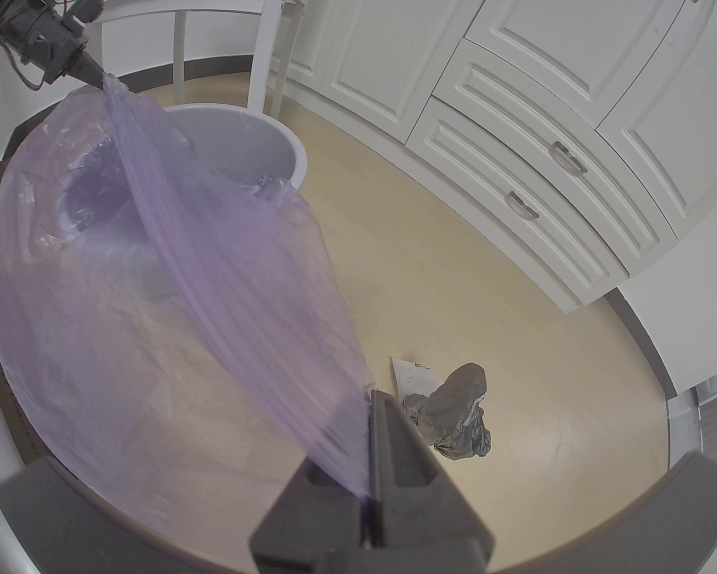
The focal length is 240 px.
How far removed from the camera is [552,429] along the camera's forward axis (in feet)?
1.34

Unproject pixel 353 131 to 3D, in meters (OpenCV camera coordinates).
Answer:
(-0.021, -0.560, 0.753)

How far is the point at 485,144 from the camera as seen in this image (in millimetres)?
524

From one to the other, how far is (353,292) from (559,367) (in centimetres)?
61.7

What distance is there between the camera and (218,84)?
2.378 feet

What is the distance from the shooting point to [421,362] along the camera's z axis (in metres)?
0.40

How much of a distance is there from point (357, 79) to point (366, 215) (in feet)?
1.65

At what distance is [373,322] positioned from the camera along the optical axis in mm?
413

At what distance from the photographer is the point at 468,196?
658mm

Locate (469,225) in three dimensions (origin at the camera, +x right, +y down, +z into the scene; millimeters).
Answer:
(363, -197, 705)

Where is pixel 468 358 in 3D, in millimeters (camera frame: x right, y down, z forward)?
(220, 145, 439)

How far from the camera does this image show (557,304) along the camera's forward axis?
0.66 metres

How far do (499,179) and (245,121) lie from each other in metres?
0.64

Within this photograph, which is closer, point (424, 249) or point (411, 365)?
point (411, 365)

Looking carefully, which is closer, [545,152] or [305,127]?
[545,152]

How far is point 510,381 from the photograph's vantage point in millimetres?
443

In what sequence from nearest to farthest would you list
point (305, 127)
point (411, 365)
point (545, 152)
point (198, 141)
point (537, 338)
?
point (198, 141), point (411, 365), point (545, 152), point (537, 338), point (305, 127)

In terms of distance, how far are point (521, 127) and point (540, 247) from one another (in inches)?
13.80

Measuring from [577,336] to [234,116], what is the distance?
42.31 inches

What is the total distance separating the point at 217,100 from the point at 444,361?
3.633 ft

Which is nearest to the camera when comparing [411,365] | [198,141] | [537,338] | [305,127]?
[198,141]

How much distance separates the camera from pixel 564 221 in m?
0.50

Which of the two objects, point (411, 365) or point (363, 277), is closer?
point (411, 365)
